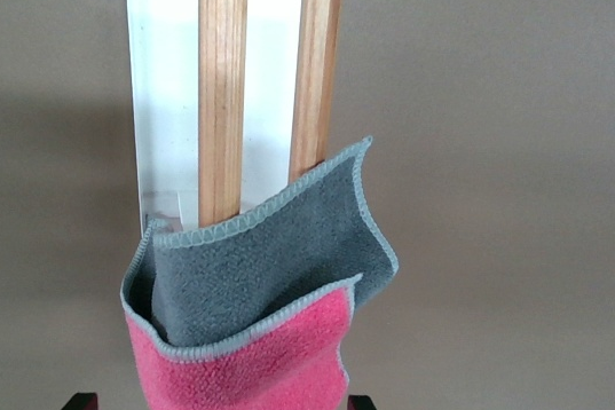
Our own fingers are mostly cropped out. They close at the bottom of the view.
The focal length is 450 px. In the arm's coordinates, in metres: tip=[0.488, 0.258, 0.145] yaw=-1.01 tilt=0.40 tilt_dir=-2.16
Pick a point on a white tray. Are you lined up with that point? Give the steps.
White tray: at (160, 2)
Going straight down, the gripper lands at: (222, 393)
Gap right in the picture ≈ -0.010 m
Gap up in the picture ≈ 0.138 m
Picture right, in the arm's axes = (cos(yaw), sin(yaw)) = (cos(-1.01), sin(-1.01)) = (0.532, -0.847)
Picture up, in the arm's axes = (-sin(yaw), cos(yaw)) = (0.847, 0.532)
Move = gap right × picture right + gap up × picture up = -0.010 × (0.532, -0.847) + 0.138 × (0.847, 0.532) = (0.112, 0.082) m
New position = tip + move = (0.488, 0.258) + (0.112, 0.082) = (0.600, 0.340) m
Distance to move = √(0.112² + 0.082²) = 0.139 m
Lined up (within 0.02 m)? 0.139 ≥ 0.02, so no
